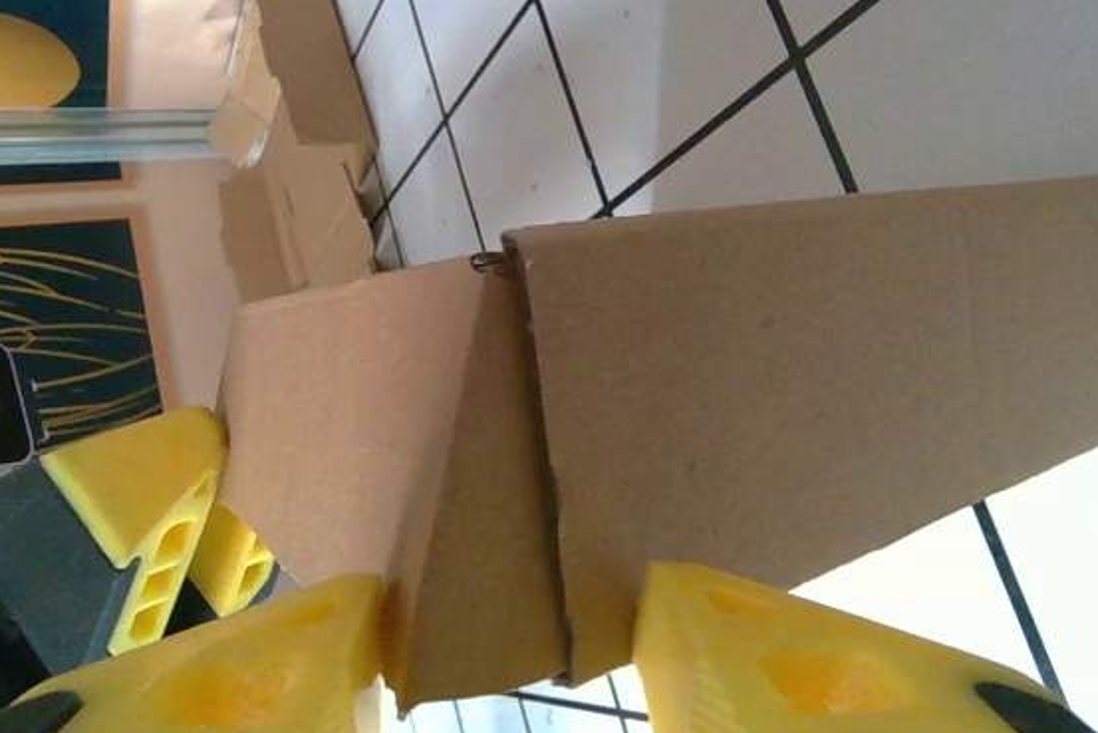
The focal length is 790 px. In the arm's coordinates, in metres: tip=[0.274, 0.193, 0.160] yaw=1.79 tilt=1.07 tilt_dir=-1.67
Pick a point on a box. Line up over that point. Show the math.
Box: at (765, 390)
Going straight down, the gripper lands at: (519, 609)
Error right in the picture ≈ 0.005 m
Error up in the picture ≈ 0.022 m
Picture right, in the arm's axes = (cos(yaw), sin(yaw)) = (cos(1.79), sin(1.79)) = (-0.217, 0.976)
Picture up, in the arm's axes = (-sin(yaw), cos(yaw)) = (-0.976, -0.217)
Move = error right × picture right + error up × picture up = 0.005 × (-0.217, 0.976) + 0.022 × (-0.976, -0.217) = (-0.023, 0.000) m
Goal = tip + move = (0.274, 0.193) + (-0.023, 0.000) = (0.251, 0.193) m
Distance to move = √((-0.023)² + 0.000²) = 0.023 m
Lined up before moving (within 0.02 m)? 0.023 ≥ 0.02, so no
